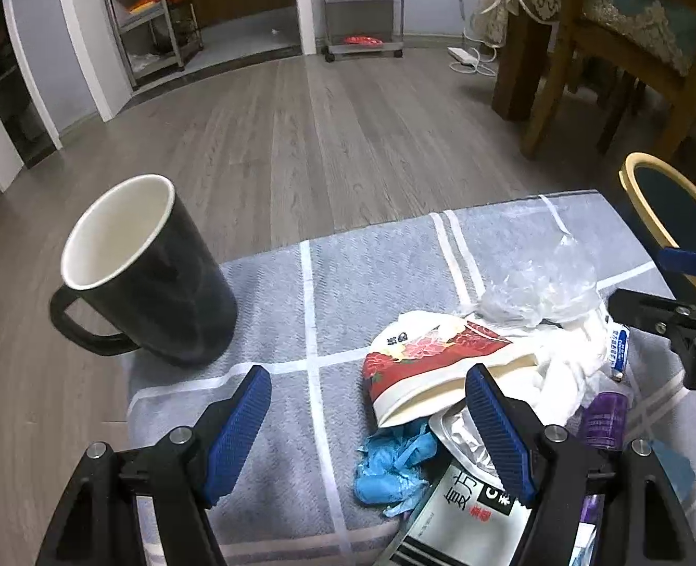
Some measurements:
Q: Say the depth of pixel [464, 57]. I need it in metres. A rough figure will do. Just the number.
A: 1.11
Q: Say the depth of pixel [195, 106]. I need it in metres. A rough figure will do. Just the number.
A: 1.01
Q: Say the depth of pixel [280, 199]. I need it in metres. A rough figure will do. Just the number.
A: 0.64
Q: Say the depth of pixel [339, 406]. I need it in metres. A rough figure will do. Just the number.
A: 0.19
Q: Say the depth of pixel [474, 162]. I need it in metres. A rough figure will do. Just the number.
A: 0.68
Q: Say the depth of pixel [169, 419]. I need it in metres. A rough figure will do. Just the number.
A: 0.19
